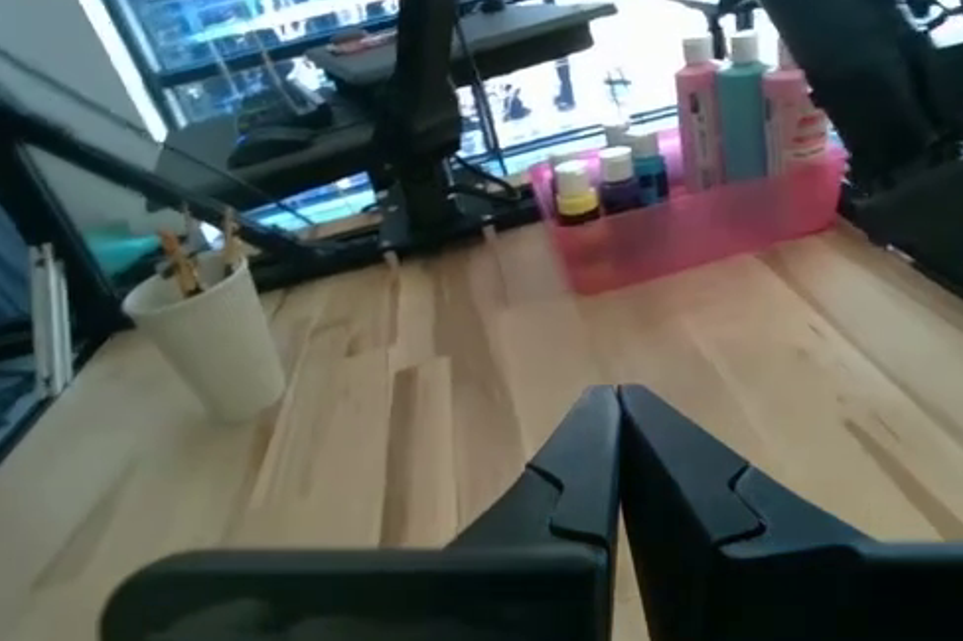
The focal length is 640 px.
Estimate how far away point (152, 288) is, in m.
0.460
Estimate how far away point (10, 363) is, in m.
0.673
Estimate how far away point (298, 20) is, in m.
3.198
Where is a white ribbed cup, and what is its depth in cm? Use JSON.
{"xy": [208, 330], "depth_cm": 43.6}
